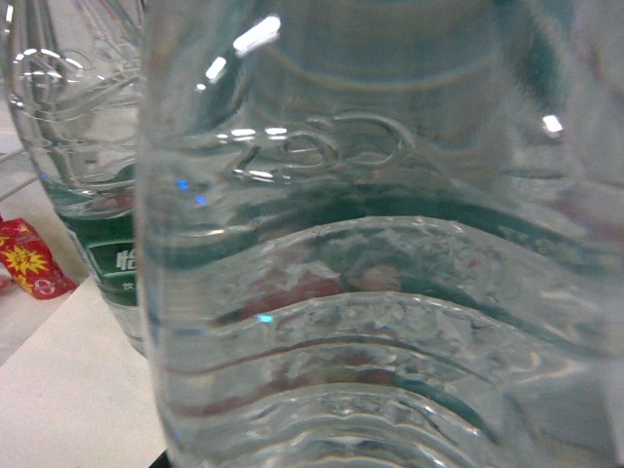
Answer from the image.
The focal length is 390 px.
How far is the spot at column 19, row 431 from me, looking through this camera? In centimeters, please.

It's 22.2 cm away.

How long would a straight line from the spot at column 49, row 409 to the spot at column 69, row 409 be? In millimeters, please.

roughly 13 mm

